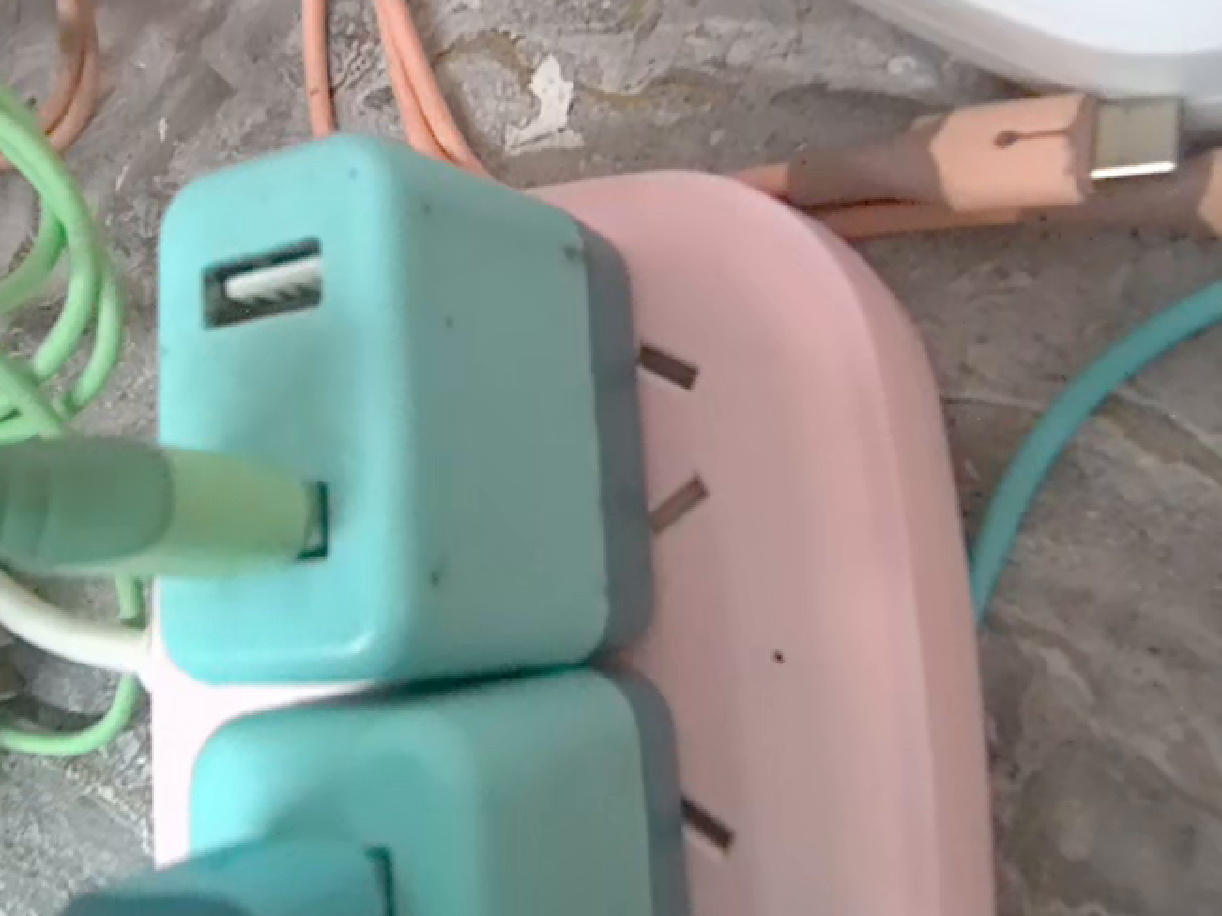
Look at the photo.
### Moving rightward in the image from the teal plug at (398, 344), is the gripper heading toward or away from the pink power strip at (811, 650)?
toward

### To bring the teal plug toward the pink power strip, should the gripper drag it leftward in the image?
no

### If this photo were turned upside down, which would then appear higher in it: the pink power strip or the teal plug?
the pink power strip

